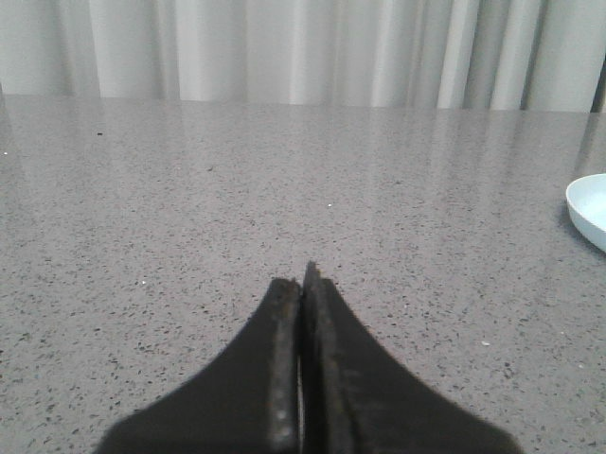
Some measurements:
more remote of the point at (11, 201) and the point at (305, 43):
the point at (305, 43)
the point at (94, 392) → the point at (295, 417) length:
17 cm
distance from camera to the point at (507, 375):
21 cm
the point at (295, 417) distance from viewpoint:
7 cm
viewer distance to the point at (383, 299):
27 cm
